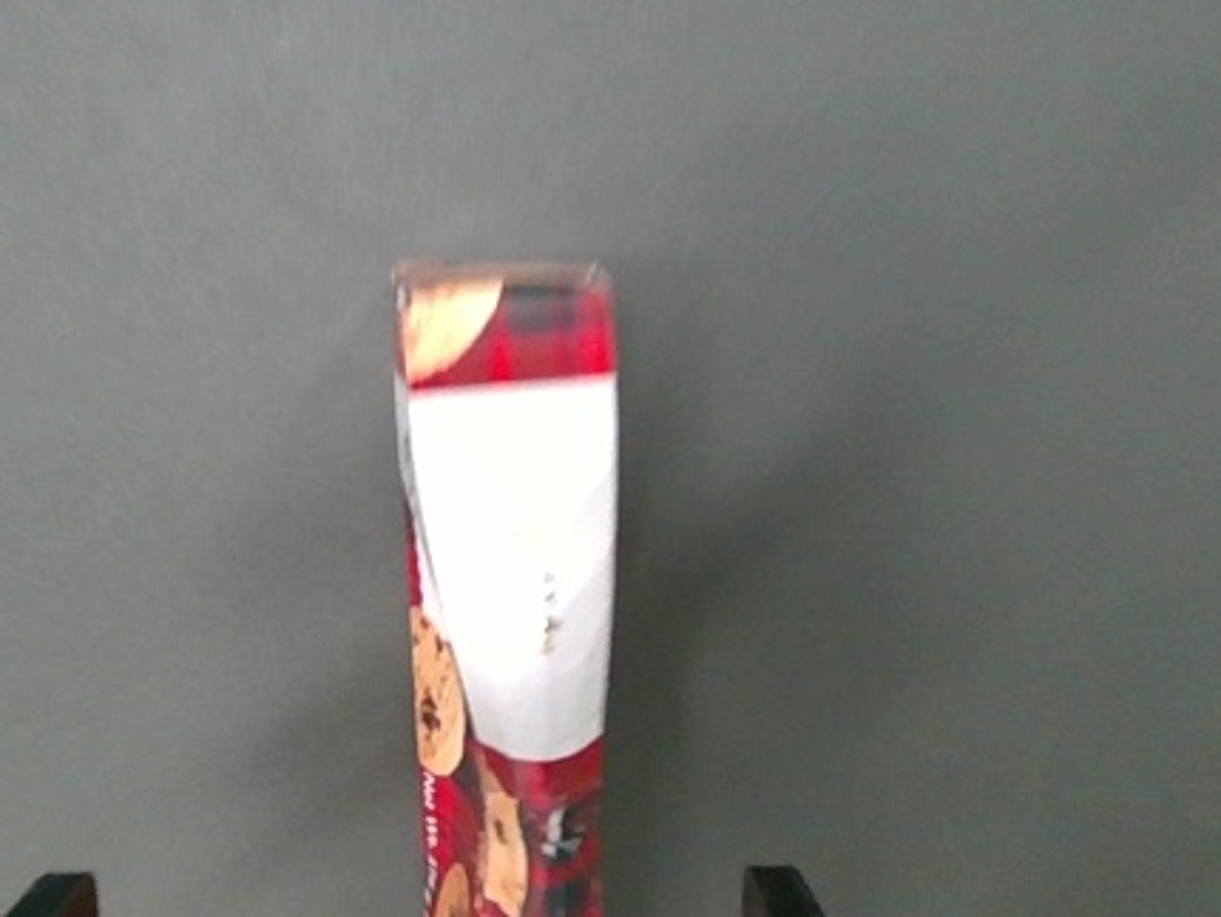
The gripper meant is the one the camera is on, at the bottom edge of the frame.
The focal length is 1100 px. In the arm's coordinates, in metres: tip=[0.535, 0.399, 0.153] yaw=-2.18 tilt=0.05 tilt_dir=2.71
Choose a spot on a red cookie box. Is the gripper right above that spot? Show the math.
Red cookie box: at (512, 705)
Where the gripper would land: (433, 671)
Error right in the image ≈ 0.017 m
Error up in the image ≈ -0.002 m
Image right, in the arm's axes = (cos(yaw), sin(yaw)) = (cos(-2.18), sin(-2.18)) = (-0.572, -0.820)
Image up, in the arm's axes = (-sin(yaw), cos(yaw)) = (0.820, -0.572)
Move = error right × image right + error up × image up = 0.017 × (-0.572, -0.820) + (-0.002) × (0.820, -0.572) = (-0.011, -0.013) m
Goal = tip + move = (0.535, 0.399) + (-0.011, -0.013) = (0.524, 0.386) m
Distance to move = √((-0.011)² + (-0.013)²) = 0.017 m
Lined up (within 0.02 m)? 0.017 < 0.02, so yes
